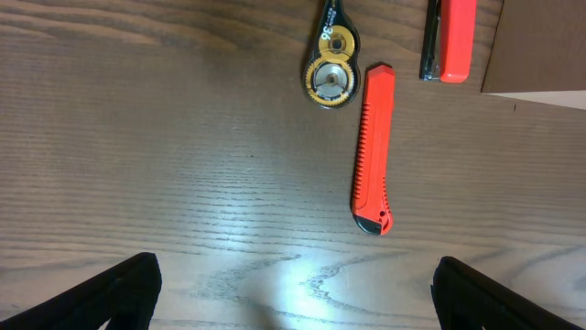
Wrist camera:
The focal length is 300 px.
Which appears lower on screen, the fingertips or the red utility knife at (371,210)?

The fingertips.

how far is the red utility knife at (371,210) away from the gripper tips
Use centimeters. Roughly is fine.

18 centimeters.

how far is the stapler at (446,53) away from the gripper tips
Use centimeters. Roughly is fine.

20 centimeters.

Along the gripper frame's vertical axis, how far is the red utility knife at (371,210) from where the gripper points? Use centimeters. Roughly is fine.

8 centimeters down.

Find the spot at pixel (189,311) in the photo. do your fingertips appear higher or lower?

Higher.

